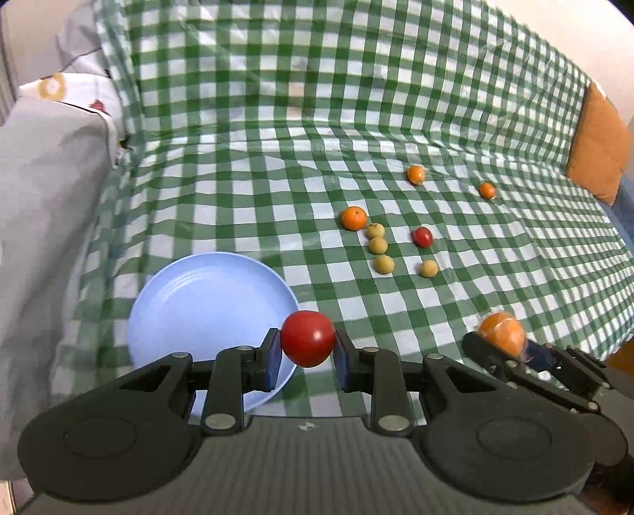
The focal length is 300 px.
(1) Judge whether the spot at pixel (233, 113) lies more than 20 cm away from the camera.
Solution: yes
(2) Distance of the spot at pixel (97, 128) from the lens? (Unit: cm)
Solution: 35.2
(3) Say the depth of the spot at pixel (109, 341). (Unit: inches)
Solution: 10.9
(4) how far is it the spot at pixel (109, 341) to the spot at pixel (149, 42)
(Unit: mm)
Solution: 525
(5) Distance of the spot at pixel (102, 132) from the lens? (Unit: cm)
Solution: 36.8
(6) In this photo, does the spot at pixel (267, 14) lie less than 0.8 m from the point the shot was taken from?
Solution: yes
